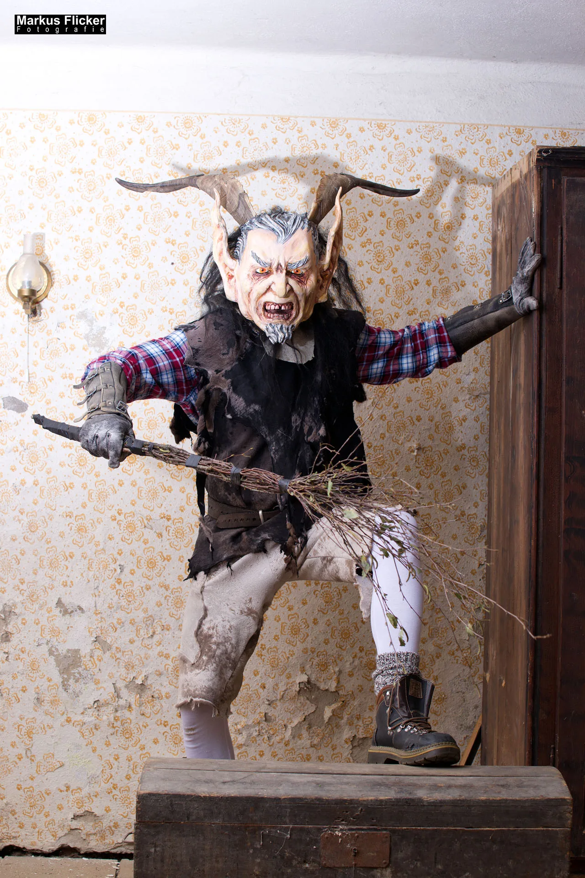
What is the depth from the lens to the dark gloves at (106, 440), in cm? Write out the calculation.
Edge pixels: (84, 423), (128, 454)
Physical span across the line of sight ≈ 12.9 cm
Apparent span = √((128 - 84)² + (454 - 423)²) = 54 px
Focal length ≈ 1700 px
Distance from the camera = focal length × physical span / apparent span = 1700 × 12.9 / 54 = 406.1 cm
